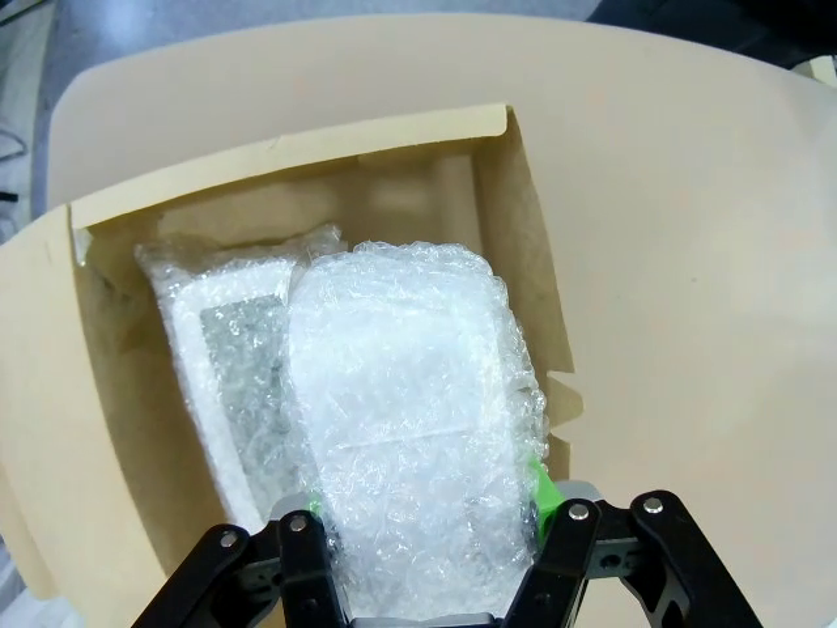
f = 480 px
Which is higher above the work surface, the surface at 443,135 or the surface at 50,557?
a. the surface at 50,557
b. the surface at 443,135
b. the surface at 443,135
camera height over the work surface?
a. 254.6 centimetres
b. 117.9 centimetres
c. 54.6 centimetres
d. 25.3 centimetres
d. 25.3 centimetres
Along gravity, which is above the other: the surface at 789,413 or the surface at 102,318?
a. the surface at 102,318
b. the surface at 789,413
a. the surface at 102,318
